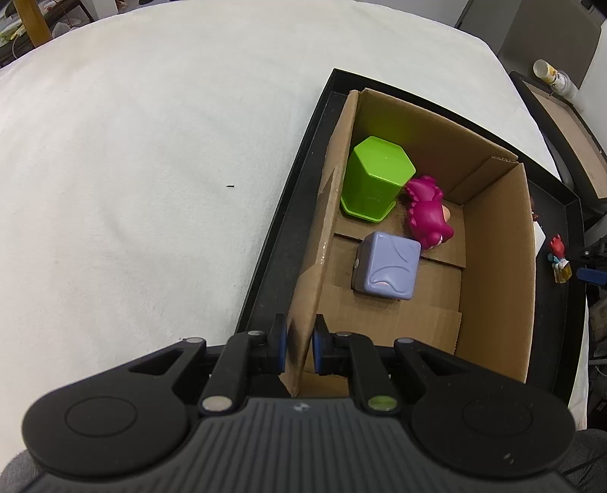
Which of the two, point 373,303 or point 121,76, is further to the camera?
point 121,76

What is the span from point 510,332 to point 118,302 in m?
0.310

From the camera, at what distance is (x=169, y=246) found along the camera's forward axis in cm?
22.5

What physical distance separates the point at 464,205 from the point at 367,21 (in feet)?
1.306

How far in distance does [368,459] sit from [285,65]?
0.393 metres

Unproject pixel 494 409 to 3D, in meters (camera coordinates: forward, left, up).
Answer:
(0.050, -0.048, -0.038)

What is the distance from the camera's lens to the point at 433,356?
0.270ft

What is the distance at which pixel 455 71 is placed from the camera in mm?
358

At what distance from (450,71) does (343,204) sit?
1.193 ft

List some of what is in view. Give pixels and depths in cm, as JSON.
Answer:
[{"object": "green hexagonal cup", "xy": [376, 178], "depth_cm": 19.3}, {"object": "magenta toy", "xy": [429, 212], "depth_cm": 21.2}, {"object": "cardboard box", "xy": [493, 243], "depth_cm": 20.0}, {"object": "lilac cube", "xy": [387, 266], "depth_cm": 18.9}, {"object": "white worktop", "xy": [152, 152], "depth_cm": 25.2}]

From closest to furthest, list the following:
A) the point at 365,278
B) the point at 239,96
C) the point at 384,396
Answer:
1. the point at 384,396
2. the point at 365,278
3. the point at 239,96

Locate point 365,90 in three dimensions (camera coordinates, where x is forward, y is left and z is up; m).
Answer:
(0.167, -0.045, 0.112)

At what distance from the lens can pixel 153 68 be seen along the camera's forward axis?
0.972ft

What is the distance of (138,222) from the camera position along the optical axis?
0.749 feet

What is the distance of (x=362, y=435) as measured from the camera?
0.050m

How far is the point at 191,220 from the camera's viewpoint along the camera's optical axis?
0.766 ft

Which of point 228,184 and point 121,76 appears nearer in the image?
point 228,184

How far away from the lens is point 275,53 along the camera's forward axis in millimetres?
318
